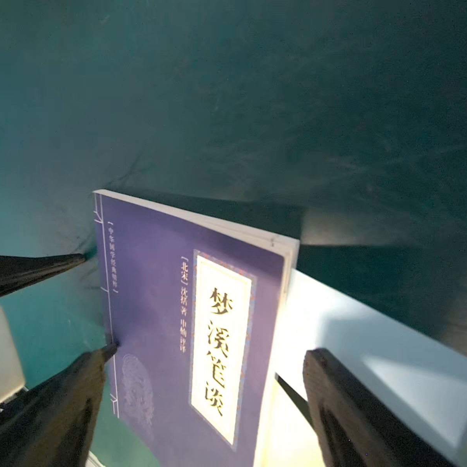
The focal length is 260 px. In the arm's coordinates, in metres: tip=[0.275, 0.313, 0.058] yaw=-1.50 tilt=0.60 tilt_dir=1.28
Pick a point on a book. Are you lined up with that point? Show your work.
Book: pixel (196, 273)
Going straight down, the gripper lands at: (241, 319)
Error right in the image ~ -0.026 m
Error up in the image ~ 0.016 m
Image right, in the arm's axes = (cos(yaw), sin(yaw)) = (cos(-1.50), sin(-1.50)) = (0.071, -0.997)
Image up, in the arm's axes = (-sin(yaw), cos(yaw)) = (0.997, 0.071)
Move = error right * image right + error up * image up = -0.026 * (0.071, -0.997) + 0.016 * (0.997, 0.071) = (0.014, 0.027) m
Target = tip + move = (0.275, 0.313) + (0.014, 0.027) = (0.289, 0.340) m
Length of the move = sqrt(0.014**2 + 0.027**2) = 0.030 m
Lined up (within 0.02 m)? 0.030 >= 0.02, so no
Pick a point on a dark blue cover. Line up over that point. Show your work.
Dark blue cover: pixel (147, 239)
Going straight down, the gripper lands at: (241, 319)
Error right in the image ~ -0.060 m
Error up in the image ~ 0.026 m
Image right, in the arm's axes = (cos(yaw), sin(yaw)) = (cos(-1.50), sin(-1.50)) = (0.071, -0.997)
Image up, in the arm's axes = (-sin(yaw), cos(yaw)) = (0.997, 0.071)
Move = error right * image right + error up * image up = -0.060 * (0.071, -0.997) + 0.026 * (0.997, 0.071) = (0.022, 0.062) m
Target = tip + move = (0.275, 0.313) + (0.022, 0.062) = (0.297, 0.375) m
Length of the move = sqrt(0.022**2 + 0.062**2) = 0.066 m
Already lined up (within 0.02 m)? 0.066 >= 0.02, so no
